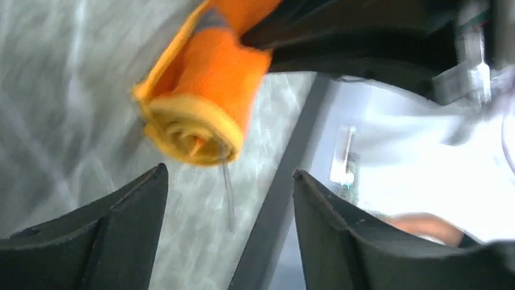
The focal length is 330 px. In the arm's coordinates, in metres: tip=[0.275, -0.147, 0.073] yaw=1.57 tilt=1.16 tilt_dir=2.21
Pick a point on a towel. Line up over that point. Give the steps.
Towel: pixel (196, 96)
Where the gripper would land: (124, 149)
Error right in the picture ≈ 0.014 m
Error up in the picture ≈ 0.030 m
Picture right, in the arm's axes = (cos(yaw), sin(yaw)) = (cos(1.57), sin(1.57)) = (0.001, 1.000)
Picture up, in the arm's axes = (-sin(yaw), cos(yaw)) = (-1.000, 0.001)
Move = error right × picture right + error up × picture up = 0.014 × (0.001, 1.000) + 0.030 × (-1.000, 0.001) = (-0.030, 0.014) m
New position = tip + move = (0.275, -0.147) + (-0.030, 0.014) = (0.245, -0.133) m
Distance to move = √((-0.030)² + 0.014²) = 0.033 m
Lined up before moving (within 0.02 m)? 0.033 ≥ 0.02, so no
